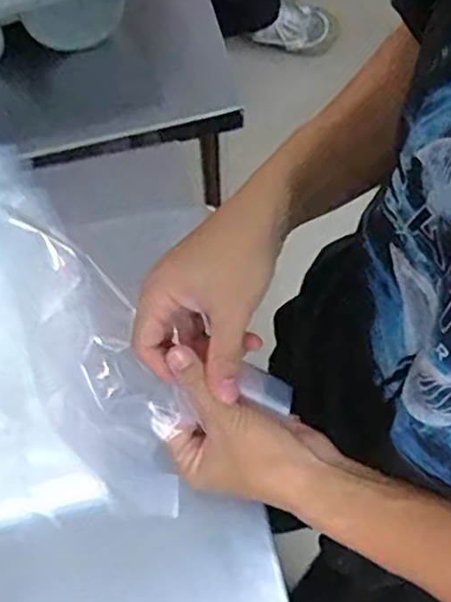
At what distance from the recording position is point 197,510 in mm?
472

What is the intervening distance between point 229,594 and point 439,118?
14.02 inches

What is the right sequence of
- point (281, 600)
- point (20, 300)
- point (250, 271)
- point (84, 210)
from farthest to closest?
point (84, 210)
point (20, 300)
point (281, 600)
point (250, 271)

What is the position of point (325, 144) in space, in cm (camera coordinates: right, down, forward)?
(6.4, -9.8, 41.7)

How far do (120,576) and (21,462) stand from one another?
11.2cm

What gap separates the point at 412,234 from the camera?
1.054 feet

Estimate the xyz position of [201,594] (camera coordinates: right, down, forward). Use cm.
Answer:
(-1.8, 21.8, 45.8)

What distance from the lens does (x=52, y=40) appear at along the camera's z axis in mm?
634

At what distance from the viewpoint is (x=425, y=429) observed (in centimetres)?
33.4

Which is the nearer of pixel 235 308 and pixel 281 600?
pixel 235 308

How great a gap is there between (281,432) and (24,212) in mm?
315

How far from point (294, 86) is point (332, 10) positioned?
0.22 metres

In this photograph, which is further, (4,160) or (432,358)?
(4,160)

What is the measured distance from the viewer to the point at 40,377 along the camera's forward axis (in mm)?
446

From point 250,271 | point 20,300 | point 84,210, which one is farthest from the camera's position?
point 84,210

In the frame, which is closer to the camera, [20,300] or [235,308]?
[235,308]

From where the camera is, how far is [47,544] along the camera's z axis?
0.46 meters

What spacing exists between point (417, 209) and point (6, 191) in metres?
0.40

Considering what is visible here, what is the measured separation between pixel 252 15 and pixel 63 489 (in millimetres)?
1439

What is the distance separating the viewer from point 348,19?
73.59 inches

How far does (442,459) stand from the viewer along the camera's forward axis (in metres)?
0.34

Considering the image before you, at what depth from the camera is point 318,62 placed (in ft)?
6.02

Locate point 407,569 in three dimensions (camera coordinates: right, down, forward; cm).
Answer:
(10.5, 15.5, 35.8)
